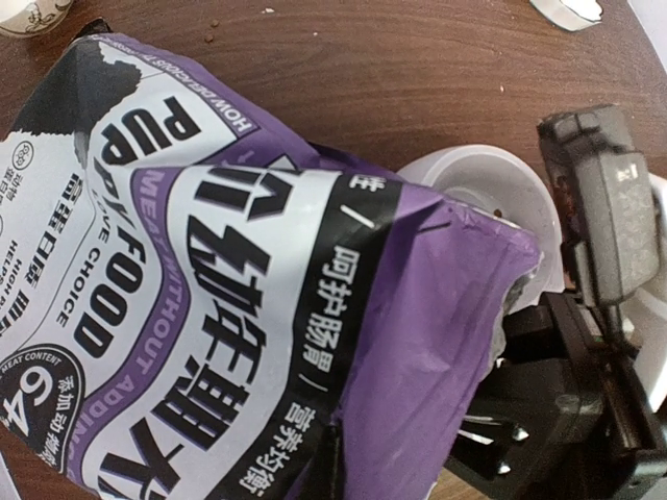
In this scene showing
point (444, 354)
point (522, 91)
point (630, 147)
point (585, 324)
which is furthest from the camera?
point (522, 91)

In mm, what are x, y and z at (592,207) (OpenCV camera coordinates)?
(60, -13, 69)

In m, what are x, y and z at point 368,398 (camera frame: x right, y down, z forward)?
(0.007, 0.038, 0.091)

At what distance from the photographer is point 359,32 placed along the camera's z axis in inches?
11.54

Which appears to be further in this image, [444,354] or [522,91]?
[522,91]

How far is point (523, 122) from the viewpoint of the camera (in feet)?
1.045

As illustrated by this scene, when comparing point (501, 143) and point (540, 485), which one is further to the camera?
point (501, 143)

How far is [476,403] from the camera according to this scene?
10.5 cm

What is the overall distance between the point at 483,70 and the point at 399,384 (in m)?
0.354

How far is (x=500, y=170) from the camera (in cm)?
25.9

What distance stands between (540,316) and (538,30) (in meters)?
0.431

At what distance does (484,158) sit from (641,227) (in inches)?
7.90

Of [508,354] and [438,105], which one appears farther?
[438,105]

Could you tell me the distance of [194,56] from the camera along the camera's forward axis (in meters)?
0.262

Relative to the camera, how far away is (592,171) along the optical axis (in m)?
0.065

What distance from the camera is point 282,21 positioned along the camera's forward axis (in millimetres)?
281

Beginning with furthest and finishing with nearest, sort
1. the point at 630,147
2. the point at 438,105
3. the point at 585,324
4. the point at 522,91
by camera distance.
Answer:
the point at 522,91 → the point at 438,105 → the point at 585,324 → the point at 630,147

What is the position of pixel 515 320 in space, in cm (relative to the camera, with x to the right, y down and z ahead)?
(7.0, 2.4, 13.0)

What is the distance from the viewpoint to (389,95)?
11.48 inches

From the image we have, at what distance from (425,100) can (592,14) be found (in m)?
0.340

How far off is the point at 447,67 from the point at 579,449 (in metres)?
0.342

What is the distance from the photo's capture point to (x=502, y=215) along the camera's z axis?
11.40 inches

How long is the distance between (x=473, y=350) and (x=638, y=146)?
1.672ft
